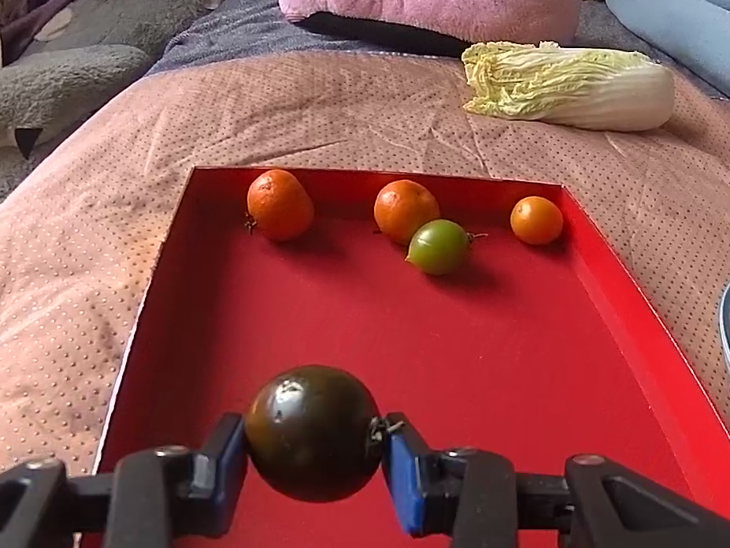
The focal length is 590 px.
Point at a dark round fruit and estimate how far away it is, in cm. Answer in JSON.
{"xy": [313, 433], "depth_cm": 12.9}
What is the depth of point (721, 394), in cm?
25.2
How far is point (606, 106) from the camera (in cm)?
46.5
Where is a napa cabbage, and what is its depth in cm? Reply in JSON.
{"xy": [569, 94], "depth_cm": 46.7}
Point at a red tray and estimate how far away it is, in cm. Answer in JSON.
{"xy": [498, 367], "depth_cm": 26.6}
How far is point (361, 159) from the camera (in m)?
0.42
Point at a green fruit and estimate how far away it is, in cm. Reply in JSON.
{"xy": [436, 247], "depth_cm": 30.4}
